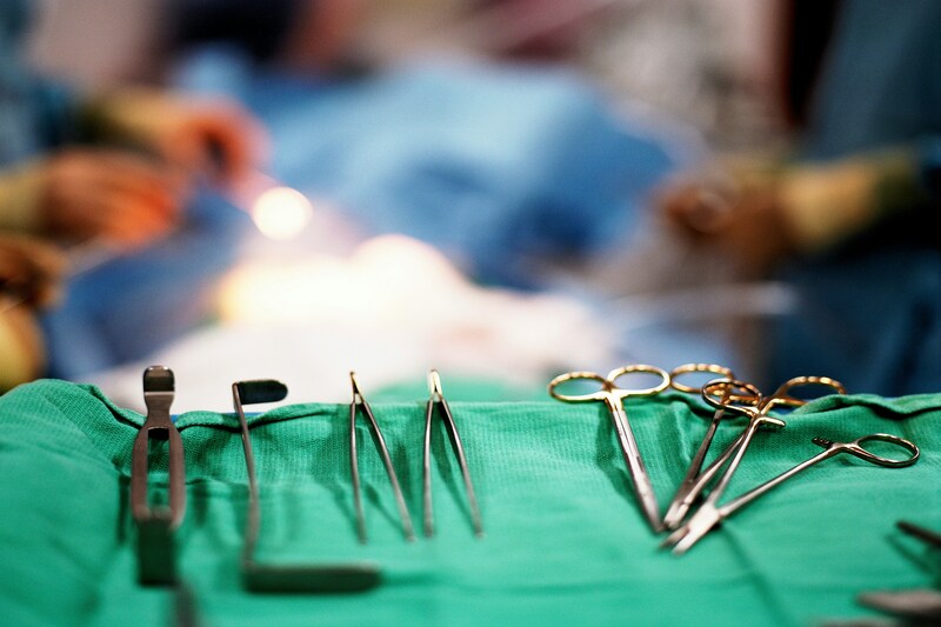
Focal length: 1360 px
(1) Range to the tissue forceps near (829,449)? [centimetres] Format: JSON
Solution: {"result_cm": 77}
